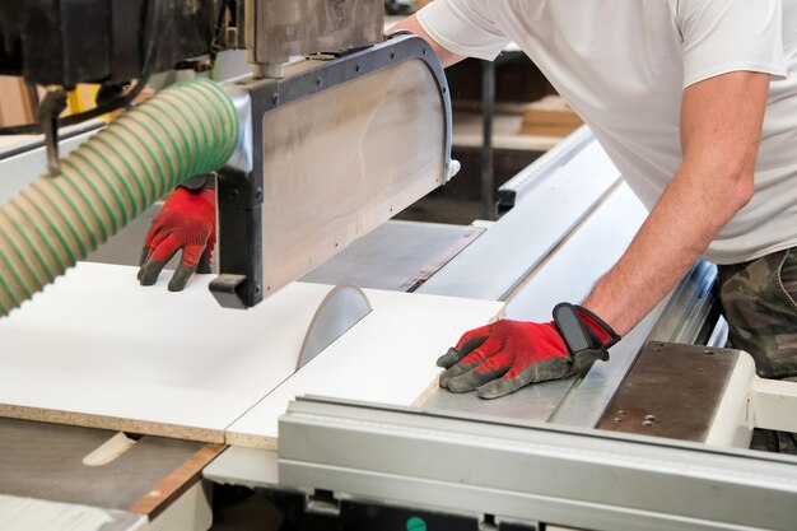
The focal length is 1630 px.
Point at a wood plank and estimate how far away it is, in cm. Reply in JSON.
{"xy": [374, 359], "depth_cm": 208.0}
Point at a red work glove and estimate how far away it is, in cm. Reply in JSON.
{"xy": [526, 352], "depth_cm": 205.3}
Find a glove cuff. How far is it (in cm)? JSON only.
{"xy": [583, 334], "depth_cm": 207.3}
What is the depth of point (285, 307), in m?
2.256
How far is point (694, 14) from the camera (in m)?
2.224
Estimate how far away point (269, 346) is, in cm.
212.2
